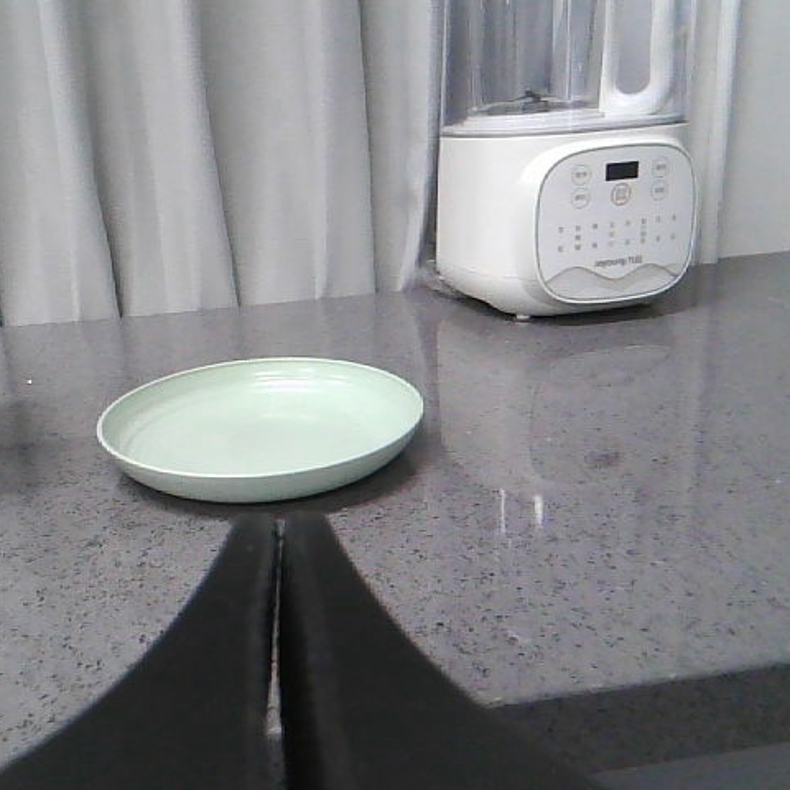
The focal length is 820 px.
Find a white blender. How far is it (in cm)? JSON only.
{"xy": [568, 180], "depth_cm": 68.9}
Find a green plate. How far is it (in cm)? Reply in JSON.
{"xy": [290, 427], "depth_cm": 53.3}
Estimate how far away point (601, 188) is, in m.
0.695
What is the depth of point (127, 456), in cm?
49.1
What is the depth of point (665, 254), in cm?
72.8
